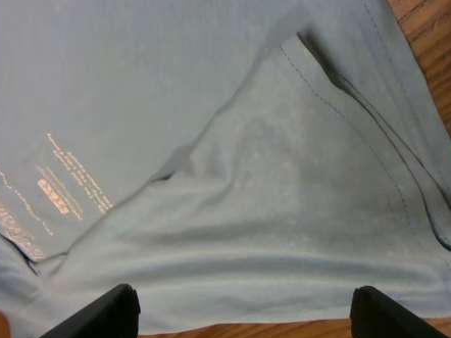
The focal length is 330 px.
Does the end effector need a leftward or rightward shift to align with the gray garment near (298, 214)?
right

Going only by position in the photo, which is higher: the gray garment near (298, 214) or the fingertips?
the gray garment near (298, 214)

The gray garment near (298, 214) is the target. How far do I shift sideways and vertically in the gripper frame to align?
right 1.3 in / down 1.2 in

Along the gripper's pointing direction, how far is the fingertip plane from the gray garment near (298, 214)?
4.1 in

